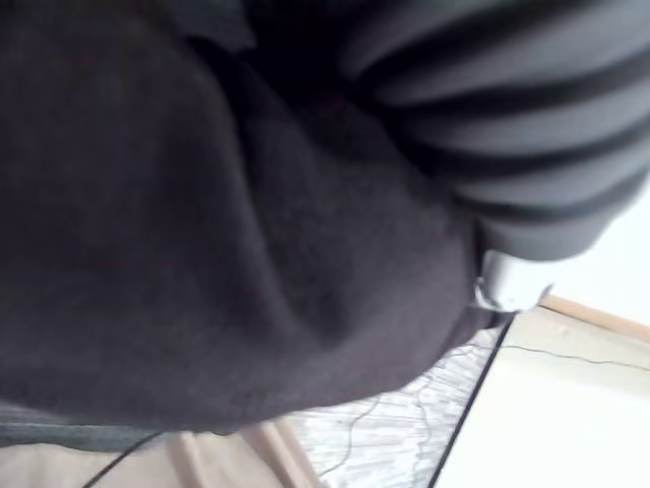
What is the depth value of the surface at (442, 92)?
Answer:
0.060 m
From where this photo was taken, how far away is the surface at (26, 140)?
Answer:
0.048 m
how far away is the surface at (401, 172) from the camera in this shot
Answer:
0.083 m
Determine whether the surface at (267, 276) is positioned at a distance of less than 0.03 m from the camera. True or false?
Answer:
false
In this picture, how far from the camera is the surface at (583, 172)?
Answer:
0.061 m
